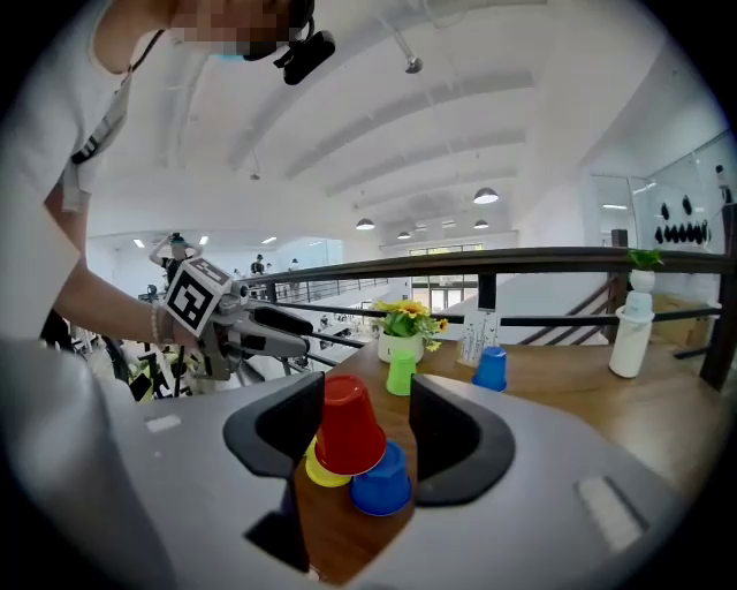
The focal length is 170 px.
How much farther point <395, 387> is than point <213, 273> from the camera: 143 mm.
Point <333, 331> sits 4912 mm from the camera.
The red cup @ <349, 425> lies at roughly 119 mm from the camera.
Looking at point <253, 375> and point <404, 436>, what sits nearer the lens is point <404, 436>.
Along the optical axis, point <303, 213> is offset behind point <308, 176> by 639 mm.
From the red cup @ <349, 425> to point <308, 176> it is 4962 mm.
